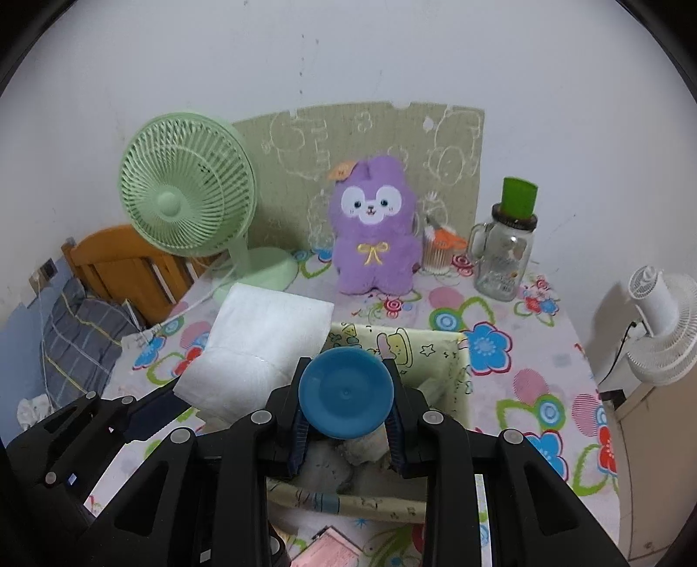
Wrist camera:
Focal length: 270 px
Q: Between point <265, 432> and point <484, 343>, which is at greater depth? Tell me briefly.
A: Point <484, 343> is further away.
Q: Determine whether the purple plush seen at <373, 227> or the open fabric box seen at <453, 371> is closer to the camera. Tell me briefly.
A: The open fabric box, it seems.
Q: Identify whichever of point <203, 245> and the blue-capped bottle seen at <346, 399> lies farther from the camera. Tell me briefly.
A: It would be point <203, 245>.
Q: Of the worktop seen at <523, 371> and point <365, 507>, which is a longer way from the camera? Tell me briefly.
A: The worktop seen at <523, 371> is the farther one.
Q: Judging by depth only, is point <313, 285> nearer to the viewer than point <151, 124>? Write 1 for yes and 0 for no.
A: 0
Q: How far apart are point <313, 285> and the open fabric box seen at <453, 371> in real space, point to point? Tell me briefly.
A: My estimate is 300 millimetres.
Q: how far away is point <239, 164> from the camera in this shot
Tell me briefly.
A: Close to 270 millimetres.
